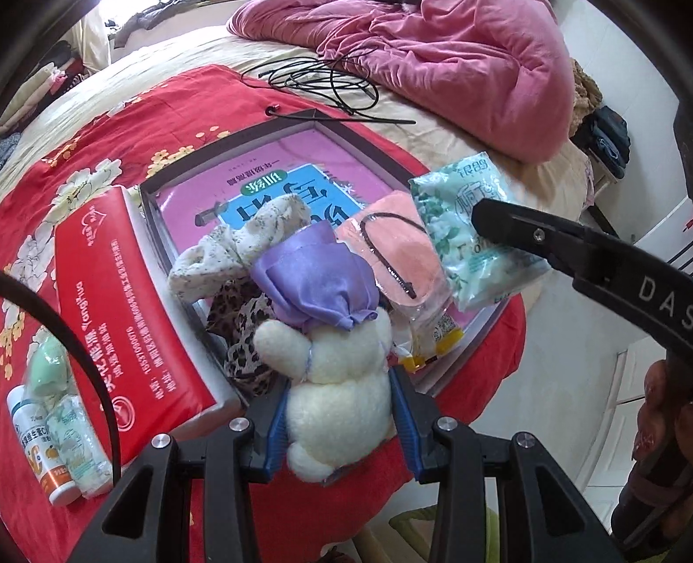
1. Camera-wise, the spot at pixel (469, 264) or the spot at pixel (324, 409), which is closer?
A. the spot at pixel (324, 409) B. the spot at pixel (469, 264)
A
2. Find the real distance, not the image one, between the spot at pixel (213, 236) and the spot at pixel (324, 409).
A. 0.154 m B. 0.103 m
B
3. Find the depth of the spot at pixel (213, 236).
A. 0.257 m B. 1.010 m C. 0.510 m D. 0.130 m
D
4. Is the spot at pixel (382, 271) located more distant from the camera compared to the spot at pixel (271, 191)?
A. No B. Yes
A
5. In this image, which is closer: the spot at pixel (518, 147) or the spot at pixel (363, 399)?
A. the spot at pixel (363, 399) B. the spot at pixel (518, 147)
A
